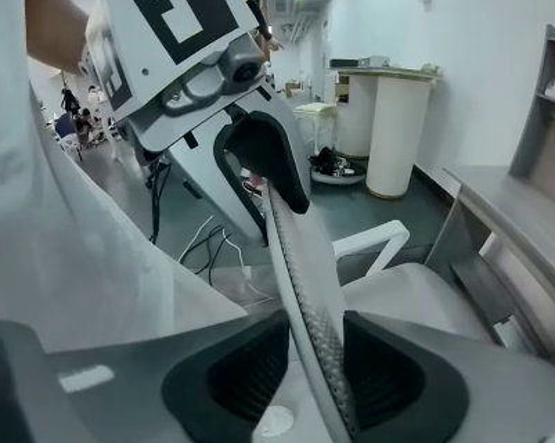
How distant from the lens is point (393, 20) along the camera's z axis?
3.825 feet

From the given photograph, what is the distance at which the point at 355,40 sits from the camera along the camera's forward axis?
2047mm

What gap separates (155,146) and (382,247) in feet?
3.195

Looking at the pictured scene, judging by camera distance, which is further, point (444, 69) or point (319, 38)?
point (319, 38)

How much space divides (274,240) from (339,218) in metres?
1.026

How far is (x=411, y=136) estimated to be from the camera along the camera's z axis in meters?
0.939

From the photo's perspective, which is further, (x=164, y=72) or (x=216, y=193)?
(x=216, y=193)

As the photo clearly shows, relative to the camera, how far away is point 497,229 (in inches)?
15.60

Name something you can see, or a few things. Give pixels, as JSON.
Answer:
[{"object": "backrest", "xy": [302, 285]}]

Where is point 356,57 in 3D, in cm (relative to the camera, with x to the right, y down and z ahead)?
(94.6, -212.8, 211.2)

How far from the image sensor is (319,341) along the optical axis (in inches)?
3.98

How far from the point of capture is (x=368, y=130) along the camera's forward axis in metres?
1.529

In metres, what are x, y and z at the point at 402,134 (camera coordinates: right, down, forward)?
(0.662, -0.470, 0.942)

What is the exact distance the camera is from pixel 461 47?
64.9 centimetres

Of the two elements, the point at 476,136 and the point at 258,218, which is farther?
the point at 476,136

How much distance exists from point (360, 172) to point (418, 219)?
0.506 metres

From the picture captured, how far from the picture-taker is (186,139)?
0.420 feet

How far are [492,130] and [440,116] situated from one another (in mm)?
413
